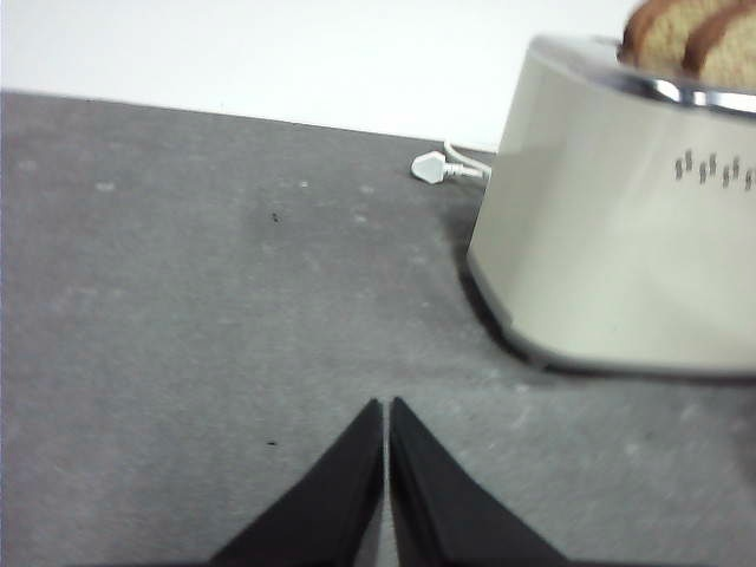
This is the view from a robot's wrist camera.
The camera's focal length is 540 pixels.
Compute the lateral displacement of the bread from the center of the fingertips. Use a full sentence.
The left-right offset of the bread with respect to the end effector is 180 millimeters right.

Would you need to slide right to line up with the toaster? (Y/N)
Y.

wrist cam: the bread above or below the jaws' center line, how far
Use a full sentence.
In the tool frame, the up-or-down offset from the tool line to the bread is 90 millimeters up.

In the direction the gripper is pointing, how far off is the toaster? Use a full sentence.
To be level with the toaster, the gripper must still advance 175 millimeters.

